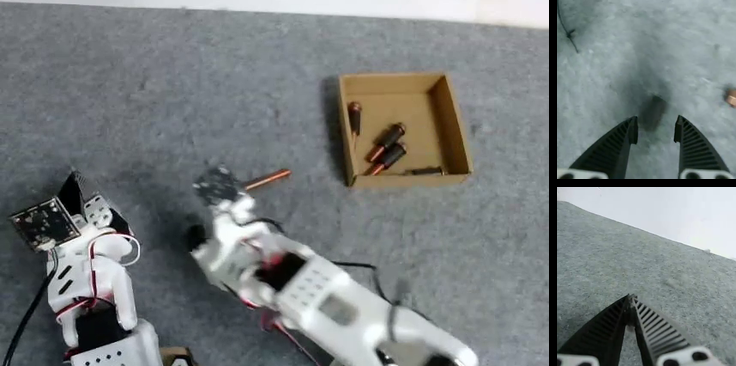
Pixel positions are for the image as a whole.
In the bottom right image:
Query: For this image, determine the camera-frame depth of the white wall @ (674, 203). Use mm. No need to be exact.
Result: The depth is 415 millimeters.
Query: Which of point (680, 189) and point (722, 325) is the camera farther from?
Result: Point (680, 189) lies farther out.
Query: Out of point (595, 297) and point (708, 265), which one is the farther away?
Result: The farther one is point (708, 265).
